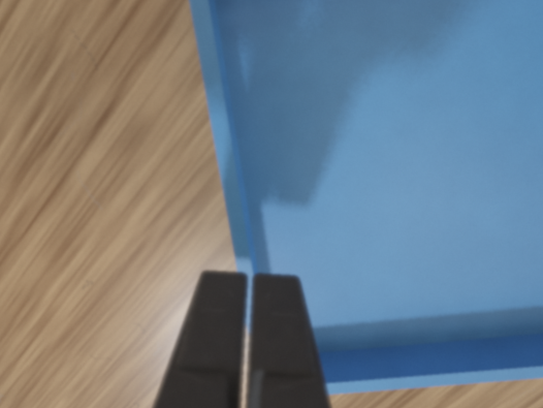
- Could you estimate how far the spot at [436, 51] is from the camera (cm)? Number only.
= 9.7
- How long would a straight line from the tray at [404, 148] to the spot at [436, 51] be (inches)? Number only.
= 0.9
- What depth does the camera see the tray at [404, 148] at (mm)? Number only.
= 106
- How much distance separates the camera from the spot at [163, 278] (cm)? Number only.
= 12.2
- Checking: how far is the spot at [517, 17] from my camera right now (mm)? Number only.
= 95
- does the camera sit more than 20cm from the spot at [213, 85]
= no
